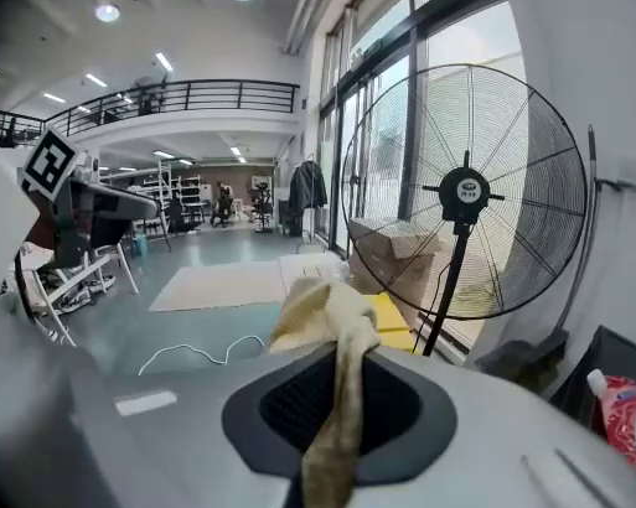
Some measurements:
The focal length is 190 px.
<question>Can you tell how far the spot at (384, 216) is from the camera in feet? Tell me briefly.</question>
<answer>5.8 ft or so.</answer>
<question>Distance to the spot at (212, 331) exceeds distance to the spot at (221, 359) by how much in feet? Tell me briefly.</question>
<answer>Close to 0.8 ft.</answer>
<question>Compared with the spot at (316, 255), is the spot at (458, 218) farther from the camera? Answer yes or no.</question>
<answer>no</answer>
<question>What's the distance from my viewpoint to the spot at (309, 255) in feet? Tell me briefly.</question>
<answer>Somewhere near 9.5 ft.</answer>
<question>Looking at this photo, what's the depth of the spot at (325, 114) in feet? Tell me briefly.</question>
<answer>It's roughly 9.7 ft from the lens.</answer>
